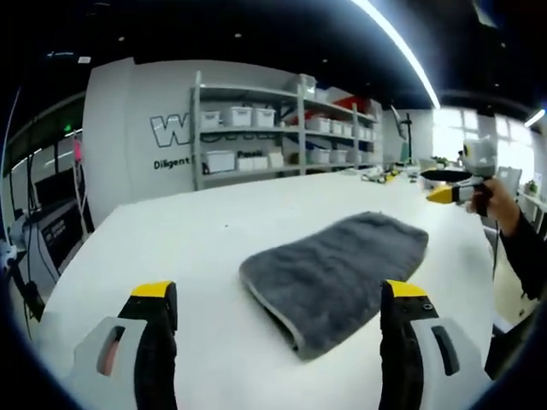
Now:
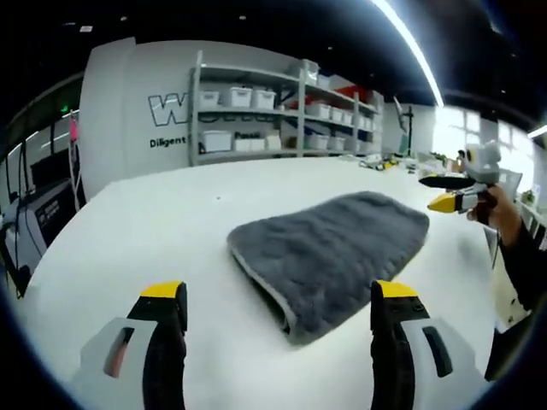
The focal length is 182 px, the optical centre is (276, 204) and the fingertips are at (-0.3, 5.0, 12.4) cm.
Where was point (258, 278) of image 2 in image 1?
[270, 306]
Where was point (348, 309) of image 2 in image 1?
[349, 328]
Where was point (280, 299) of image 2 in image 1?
[289, 323]
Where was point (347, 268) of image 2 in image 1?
[348, 292]
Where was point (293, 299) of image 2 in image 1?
[300, 322]
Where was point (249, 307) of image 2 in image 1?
[262, 331]
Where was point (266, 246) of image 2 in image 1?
[275, 275]
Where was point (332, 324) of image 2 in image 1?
[335, 341]
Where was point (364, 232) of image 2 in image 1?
[365, 255]
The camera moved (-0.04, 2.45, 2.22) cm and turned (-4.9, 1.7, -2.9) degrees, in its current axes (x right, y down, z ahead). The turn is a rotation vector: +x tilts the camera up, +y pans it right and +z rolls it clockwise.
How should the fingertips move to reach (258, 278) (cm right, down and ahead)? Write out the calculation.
Same point in image 1: (270, 306)
Lens distortion: too large to triangulate
Depth by eye ≈ 16.2 cm
Right of the camera ≈ -1.7 cm
Down from the camera ≈ 7.1 cm
From the fingertips = (right, down, depth) - fingertips = (-1.7, 7.1, 16.2) - (-0.3, 5.0, 12.4) = (-1.4, 2.1, 3.8) cm
Between the fingers? no
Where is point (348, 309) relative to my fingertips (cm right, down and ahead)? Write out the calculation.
Same point in image 1: (349, 328)
Lens distortion: too large to triangulate
Depth by eye ≈ 14.1 cm
Right of the camera ≈ 6.8 cm
Down from the camera ≈ 9.9 cm
From the fingertips = (right, down, depth) - fingertips = (6.8, 9.9, 14.1) - (-0.3, 5.0, 12.4) = (7.1, 4.9, 1.7) cm
Between the fingers? no
